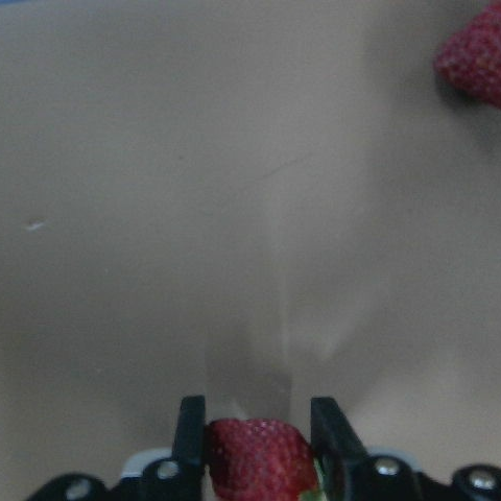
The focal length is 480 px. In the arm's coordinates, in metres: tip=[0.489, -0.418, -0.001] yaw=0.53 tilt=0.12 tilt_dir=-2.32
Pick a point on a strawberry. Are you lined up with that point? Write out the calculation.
Strawberry: at (500, 60)
Where the gripper would land: (259, 426)
Gap right in the picture ≈ 0.059 m
Gap up in the picture ≈ 0.108 m
Picture right, in the arm's axes = (cos(yaw), sin(yaw)) = (cos(0.53), sin(0.53)) = (0.863, 0.506)
Picture up, in the arm's axes = (-sin(yaw), cos(yaw)) = (-0.506, 0.863)
Move = gap right * picture right + gap up * picture up = 0.059 * (0.863, 0.506) + 0.108 * (-0.506, 0.863) = (-0.004, 0.123) m
Goal = tip + move = (0.489, -0.418) + (-0.004, 0.123) = (0.485, -0.295) m
Distance to move = sqrt((-0.004)^2 + 0.123^2) = 0.123 m
Lined up (within 0.02 m)? 0.123 >= 0.02, so no
